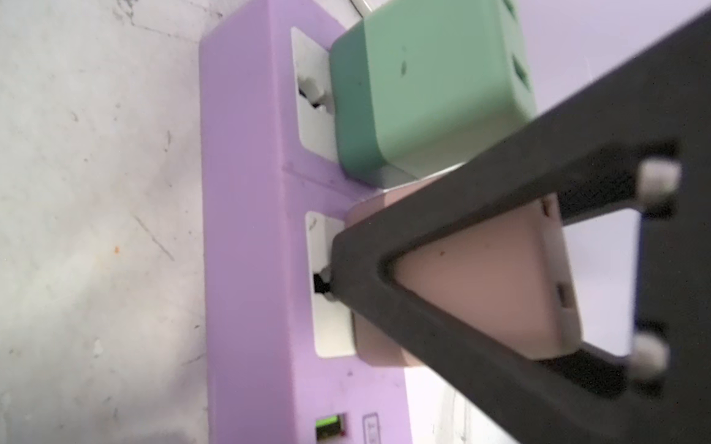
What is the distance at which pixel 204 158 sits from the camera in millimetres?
115

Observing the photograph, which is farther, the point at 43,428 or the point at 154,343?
the point at 154,343

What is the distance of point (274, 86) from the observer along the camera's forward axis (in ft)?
0.335

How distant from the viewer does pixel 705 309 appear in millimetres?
54

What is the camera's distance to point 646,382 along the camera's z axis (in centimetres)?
6.0

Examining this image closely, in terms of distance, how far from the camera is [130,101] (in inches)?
4.05

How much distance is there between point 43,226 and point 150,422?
0.047 meters

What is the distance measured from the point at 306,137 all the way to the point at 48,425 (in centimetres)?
8.1

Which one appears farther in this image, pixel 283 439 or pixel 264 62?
pixel 264 62

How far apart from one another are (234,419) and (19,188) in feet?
0.216

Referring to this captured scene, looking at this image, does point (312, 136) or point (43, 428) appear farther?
point (312, 136)

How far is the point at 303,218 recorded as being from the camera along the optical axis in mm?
98

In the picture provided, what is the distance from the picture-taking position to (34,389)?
7.0cm

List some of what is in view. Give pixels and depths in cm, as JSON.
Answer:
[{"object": "purple power strip", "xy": [258, 280], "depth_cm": 9.5}, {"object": "pink plug", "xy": [481, 293], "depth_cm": 9.0}, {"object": "green plug", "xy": [430, 69], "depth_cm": 10.2}]

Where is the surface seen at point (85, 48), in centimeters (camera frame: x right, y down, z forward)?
(-6.6, -4.0, 9.6)

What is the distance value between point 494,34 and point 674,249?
57 millimetres

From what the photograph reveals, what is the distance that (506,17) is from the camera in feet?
0.332

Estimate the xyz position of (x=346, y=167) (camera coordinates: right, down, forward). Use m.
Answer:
(-0.003, -0.013, 0.114)
